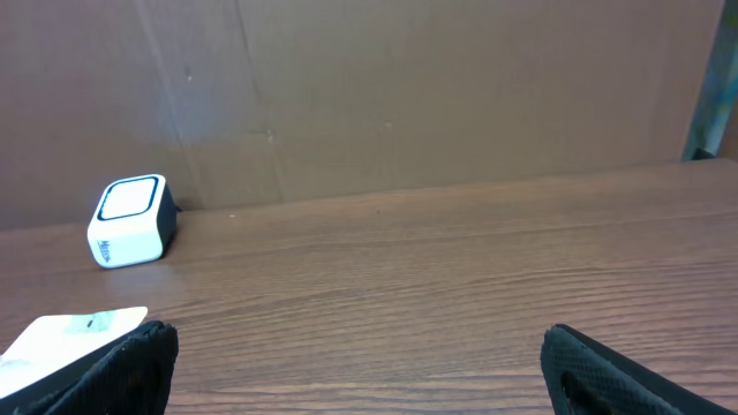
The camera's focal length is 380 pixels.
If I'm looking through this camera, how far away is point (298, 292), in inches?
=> 16.5 in
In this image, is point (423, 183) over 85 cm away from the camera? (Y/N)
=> N
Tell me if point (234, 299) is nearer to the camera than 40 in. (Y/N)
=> Y
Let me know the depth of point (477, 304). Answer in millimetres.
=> 366 mm
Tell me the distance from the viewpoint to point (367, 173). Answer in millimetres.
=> 639 mm
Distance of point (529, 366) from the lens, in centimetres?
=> 29.7 cm
